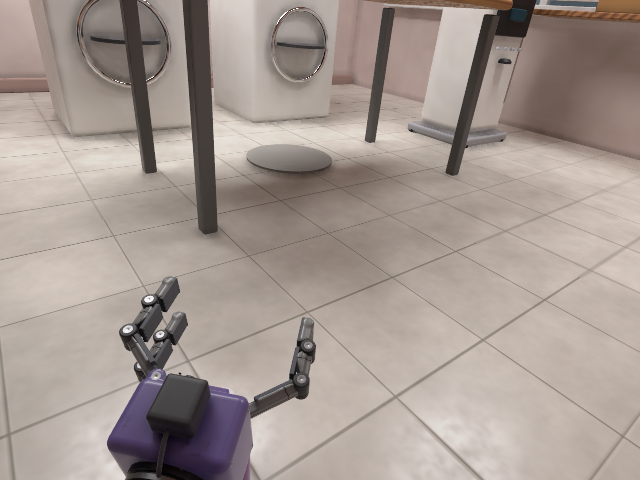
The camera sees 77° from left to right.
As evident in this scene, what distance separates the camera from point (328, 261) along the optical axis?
1.208 meters

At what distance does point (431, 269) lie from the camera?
121.8cm

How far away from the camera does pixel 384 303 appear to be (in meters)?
1.052

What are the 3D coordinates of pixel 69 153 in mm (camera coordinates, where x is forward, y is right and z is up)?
(1826, -1131, 391)

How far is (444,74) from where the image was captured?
2475mm

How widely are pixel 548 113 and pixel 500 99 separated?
2.088 feet

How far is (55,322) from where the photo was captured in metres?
0.892

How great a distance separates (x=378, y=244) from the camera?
132.6cm

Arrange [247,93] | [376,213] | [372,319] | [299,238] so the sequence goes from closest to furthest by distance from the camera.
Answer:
1. [372,319]
2. [299,238]
3. [376,213]
4. [247,93]

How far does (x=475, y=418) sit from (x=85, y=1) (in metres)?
2.209

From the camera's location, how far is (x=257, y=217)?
1424 millimetres

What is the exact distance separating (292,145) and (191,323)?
4.623 ft

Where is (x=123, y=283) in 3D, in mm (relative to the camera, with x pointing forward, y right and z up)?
(1034, -502, -111)

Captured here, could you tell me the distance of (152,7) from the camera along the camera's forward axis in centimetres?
193.8

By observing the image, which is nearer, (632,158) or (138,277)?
(138,277)

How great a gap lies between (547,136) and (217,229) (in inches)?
106.56

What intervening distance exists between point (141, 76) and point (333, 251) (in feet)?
3.266

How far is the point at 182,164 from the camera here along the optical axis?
1.824 metres

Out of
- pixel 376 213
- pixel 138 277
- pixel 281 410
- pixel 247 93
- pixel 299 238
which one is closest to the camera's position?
pixel 281 410

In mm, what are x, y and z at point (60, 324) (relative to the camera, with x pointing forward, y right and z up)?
(888, -570, -186)

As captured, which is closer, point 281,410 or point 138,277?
point 281,410

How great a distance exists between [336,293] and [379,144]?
153.2cm

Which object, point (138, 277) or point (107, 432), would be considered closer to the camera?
point (107, 432)
